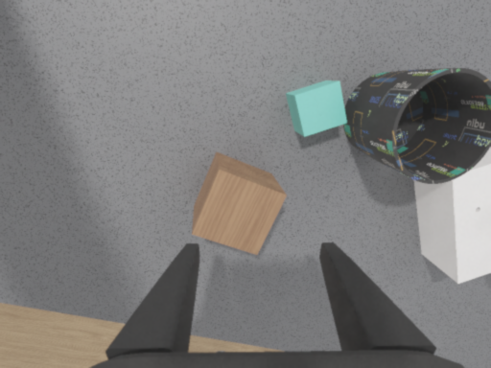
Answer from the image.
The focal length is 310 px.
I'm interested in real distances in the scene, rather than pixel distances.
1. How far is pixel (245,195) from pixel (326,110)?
About 0.09 m
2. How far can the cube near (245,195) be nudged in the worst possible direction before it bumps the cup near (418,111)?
About 0.07 m
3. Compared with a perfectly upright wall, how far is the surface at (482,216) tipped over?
About 89°
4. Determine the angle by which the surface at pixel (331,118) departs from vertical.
About 90°
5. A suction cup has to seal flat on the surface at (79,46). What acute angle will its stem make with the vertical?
About 0°
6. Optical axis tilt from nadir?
About 21°
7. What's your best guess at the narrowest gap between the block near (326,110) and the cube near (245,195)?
About 0.04 m
